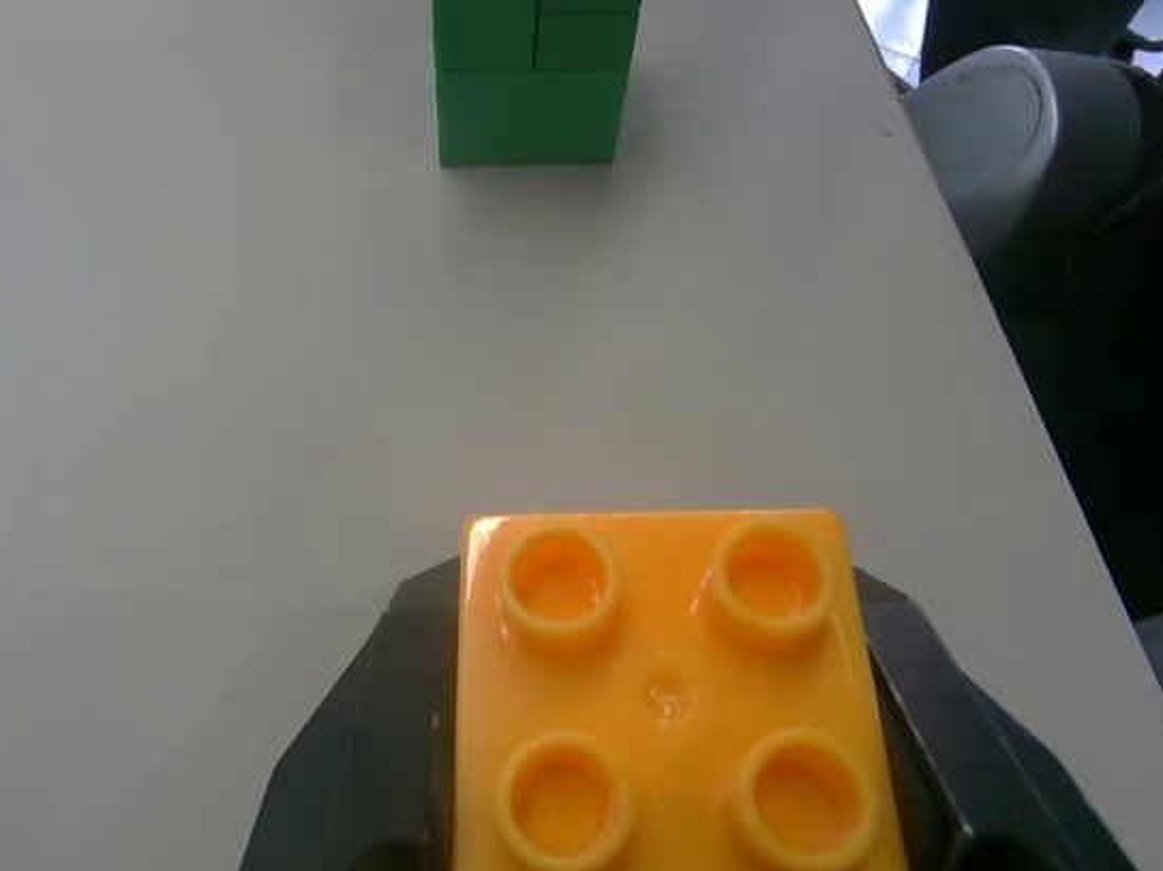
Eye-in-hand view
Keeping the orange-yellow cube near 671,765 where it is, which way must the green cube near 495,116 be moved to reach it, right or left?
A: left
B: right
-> B
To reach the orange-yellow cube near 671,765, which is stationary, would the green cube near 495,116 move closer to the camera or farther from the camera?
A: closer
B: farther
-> A
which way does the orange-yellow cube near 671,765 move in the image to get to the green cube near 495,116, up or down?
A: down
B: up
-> B
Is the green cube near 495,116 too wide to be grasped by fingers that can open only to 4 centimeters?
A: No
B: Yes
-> A
